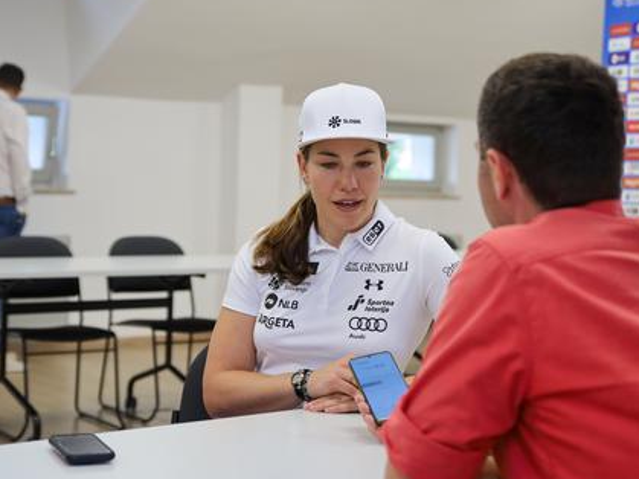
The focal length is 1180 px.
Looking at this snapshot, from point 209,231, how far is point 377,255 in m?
5.86

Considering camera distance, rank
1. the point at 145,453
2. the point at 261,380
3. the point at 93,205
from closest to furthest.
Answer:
the point at 145,453, the point at 261,380, the point at 93,205

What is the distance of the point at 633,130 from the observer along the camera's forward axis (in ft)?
17.3

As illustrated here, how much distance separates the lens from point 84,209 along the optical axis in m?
7.99

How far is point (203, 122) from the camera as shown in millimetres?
8449

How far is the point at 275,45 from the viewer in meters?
7.89

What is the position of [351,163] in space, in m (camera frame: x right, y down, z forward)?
(0.07, -0.17, 2.71)

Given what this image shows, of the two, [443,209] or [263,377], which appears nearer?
[263,377]

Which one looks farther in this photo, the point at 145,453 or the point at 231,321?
the point at 231,321

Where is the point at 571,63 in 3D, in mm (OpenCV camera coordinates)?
(335, -235, 1570)

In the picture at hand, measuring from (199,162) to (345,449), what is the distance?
257 inches

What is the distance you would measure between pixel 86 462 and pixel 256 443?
0.32 metres

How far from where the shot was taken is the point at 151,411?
6247mm

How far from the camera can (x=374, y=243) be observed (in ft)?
8.94

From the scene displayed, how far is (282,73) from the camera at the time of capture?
8.28 meters

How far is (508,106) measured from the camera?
5.16 ft

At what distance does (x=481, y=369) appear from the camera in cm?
150

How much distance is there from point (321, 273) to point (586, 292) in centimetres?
126

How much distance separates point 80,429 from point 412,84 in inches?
164

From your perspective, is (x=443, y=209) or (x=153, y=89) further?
(x=443, y=209)

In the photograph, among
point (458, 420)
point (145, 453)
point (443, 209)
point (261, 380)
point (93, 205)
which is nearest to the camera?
point (458, 420)

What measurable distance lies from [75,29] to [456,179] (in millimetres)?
3398

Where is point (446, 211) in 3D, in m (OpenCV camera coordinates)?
(1.03, -0.23, 9.58)
